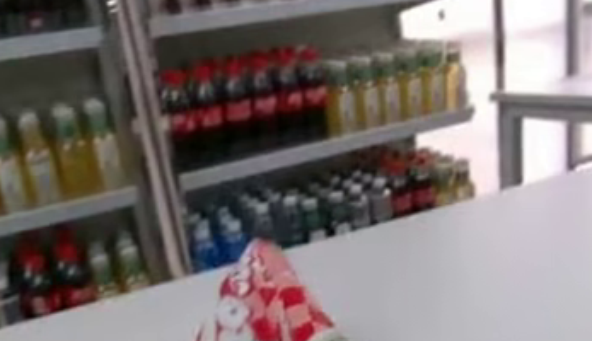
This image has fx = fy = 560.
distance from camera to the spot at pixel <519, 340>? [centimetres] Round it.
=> 39 cm
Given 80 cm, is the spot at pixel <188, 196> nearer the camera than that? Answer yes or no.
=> no
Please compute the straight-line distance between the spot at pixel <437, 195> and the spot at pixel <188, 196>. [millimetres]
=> 693 mm
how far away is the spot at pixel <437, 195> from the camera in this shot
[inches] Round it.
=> 63 in
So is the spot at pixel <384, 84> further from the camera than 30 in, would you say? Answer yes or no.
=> yes
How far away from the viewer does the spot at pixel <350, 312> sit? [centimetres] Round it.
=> 44 cm
